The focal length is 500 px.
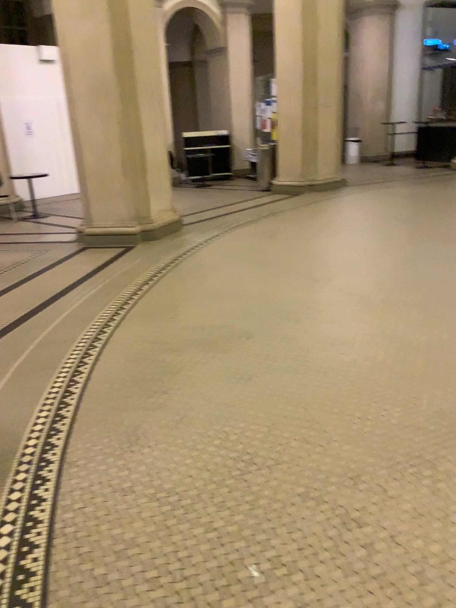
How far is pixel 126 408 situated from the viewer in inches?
103

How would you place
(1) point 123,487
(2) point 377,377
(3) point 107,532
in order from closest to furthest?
(3) point 107,532 < (1) point 123,487 < (2) point 377,377

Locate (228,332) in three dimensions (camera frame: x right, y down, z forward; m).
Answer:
(0.01, 0.24, 3.49)

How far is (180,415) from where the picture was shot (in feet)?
8.30

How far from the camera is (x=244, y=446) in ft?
7.41

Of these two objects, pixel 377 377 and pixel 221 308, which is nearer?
pixel 377 377

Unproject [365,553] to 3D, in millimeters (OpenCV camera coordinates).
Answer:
(460, 849, 1671)

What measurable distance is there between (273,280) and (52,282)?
6.89 ft

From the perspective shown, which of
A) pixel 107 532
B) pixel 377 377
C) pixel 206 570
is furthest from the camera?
pixel 377 377

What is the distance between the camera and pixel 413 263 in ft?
15.8

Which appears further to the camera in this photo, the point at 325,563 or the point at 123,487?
the point at 123,487

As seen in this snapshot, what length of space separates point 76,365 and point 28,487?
1.12 m

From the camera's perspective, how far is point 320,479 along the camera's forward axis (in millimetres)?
2023

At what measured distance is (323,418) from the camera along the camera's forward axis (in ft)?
8.00

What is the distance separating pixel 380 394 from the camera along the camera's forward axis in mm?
2613

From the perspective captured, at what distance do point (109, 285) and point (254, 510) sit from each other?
3.16 meters

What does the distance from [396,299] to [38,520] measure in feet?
9.86

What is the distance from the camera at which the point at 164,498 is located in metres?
1.96

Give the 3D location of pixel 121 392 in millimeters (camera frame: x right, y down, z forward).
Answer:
(-586, 523, 2789)

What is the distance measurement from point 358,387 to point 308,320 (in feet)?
3.19

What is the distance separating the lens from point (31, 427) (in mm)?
2490

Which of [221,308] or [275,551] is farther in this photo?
[221,308]

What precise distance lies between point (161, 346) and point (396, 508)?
1.87m
